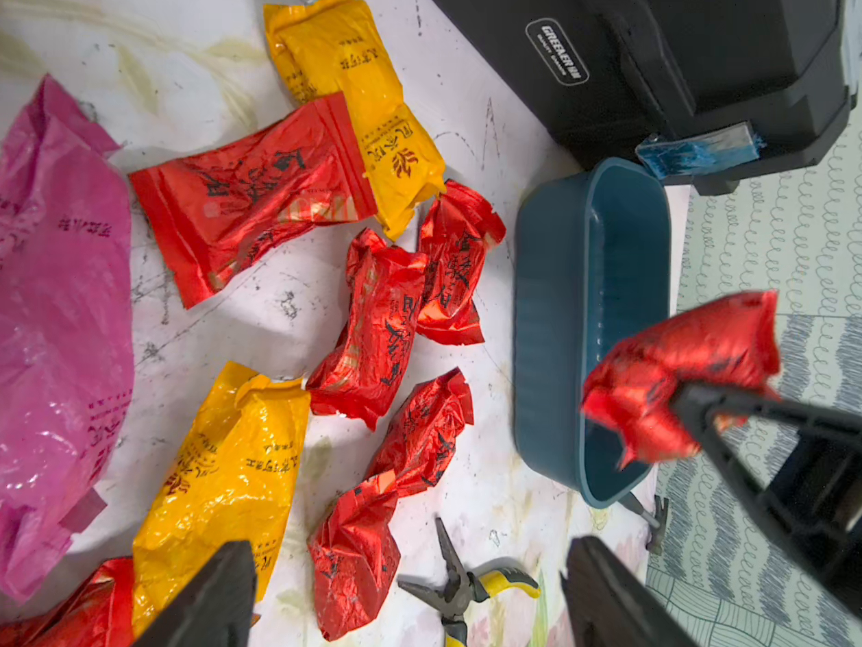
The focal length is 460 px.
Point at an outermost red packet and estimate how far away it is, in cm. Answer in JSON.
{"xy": [229, 201], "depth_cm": 19.8}
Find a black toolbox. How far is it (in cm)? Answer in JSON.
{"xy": [649, 18], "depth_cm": 25.1}
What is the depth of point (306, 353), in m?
0.24
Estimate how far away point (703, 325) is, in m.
0.21
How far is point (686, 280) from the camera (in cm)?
71.0
